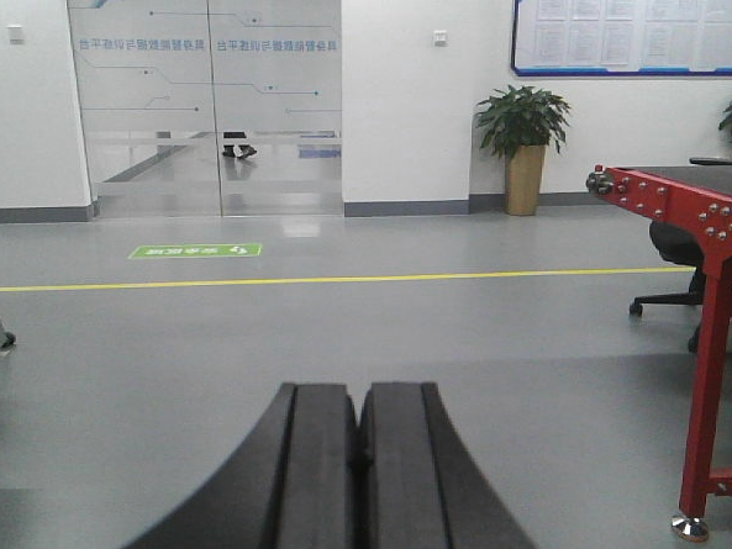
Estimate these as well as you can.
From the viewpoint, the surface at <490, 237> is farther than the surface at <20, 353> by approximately 1.54 m.
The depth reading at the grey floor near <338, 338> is 2.38 m.
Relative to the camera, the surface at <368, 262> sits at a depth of 3.30 m.
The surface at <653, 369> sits 2.18 m from the camera.
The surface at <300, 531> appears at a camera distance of 0.08 m.
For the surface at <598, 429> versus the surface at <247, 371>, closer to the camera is the surface at <598, 429>.
